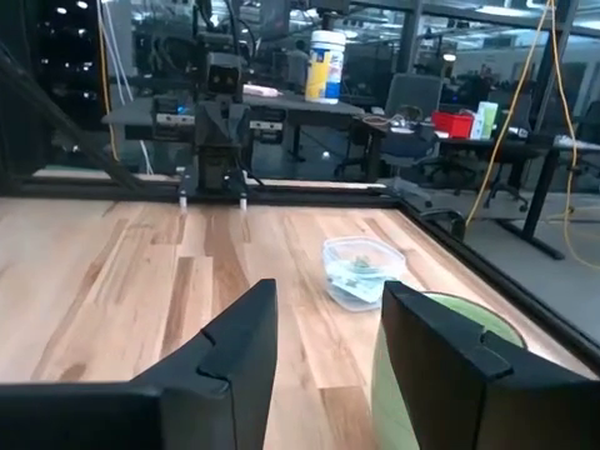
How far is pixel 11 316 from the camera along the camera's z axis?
374 millimetres

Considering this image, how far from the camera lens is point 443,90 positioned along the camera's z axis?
359.6cm

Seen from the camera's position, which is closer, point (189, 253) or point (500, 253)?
point (189, 253)

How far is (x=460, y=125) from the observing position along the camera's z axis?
2.479 metres

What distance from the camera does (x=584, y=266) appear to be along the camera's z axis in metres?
2.873

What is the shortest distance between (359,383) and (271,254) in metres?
0.256

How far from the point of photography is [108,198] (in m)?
0.696

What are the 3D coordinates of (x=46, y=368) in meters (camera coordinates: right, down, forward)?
(-0.201, 0.114, 0.318)

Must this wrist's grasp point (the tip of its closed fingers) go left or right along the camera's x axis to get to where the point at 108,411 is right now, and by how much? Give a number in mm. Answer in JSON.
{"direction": "left", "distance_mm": 27}

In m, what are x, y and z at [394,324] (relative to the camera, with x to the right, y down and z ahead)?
(0.022, 0.023, 0.094)

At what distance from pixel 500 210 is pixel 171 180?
11.310 feet

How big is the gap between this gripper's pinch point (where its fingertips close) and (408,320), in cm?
2.6

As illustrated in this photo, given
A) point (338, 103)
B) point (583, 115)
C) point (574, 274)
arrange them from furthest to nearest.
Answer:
point (583, 115), point (574, 274), point (338, 103)

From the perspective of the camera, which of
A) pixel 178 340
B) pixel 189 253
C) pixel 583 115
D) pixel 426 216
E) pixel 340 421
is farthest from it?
pixel 583 115

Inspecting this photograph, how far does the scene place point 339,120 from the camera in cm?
126.0

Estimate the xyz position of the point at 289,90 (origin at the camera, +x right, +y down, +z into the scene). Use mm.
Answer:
(-38, -471, 1419)

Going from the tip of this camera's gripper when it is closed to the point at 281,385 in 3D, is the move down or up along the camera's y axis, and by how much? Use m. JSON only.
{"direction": "down", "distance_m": 0.111}

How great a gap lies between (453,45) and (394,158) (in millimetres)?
1598

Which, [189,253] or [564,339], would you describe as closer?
[564,339]

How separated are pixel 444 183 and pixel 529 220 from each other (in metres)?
0.776

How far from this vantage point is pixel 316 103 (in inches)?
50.03

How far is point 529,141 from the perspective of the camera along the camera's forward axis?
278.2cm

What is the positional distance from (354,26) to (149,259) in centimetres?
350.3

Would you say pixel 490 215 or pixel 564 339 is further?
pixel 490 215

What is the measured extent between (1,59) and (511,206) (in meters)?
3.892

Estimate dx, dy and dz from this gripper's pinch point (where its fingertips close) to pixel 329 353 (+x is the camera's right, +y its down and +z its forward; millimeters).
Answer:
(17, 99, 262)

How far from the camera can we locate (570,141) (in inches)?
108.52
